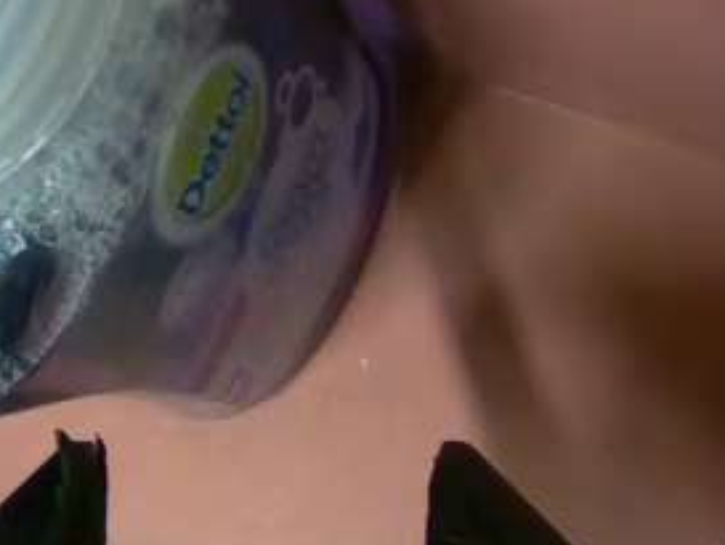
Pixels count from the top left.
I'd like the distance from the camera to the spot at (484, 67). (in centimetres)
The spot at (484, 67) has a depth from the camera of 17.0 cm.

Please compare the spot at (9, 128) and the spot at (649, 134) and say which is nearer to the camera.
From the camera's viewpoint, the closer of the spot at (9, 128) and the spot at (649, 134) is the spot at (9, 128).

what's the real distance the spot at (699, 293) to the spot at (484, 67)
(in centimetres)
The vector from the spot at (699, 293) to the spot at (484, 67) has a length of 5.7 cm.

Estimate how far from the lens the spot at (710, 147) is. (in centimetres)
The estimated depth of the spot at (710, 147) from the camera is 16.5 cm.

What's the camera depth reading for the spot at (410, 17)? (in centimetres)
The spot at (410, 17) appears at a camera distance of 15.9 cm.

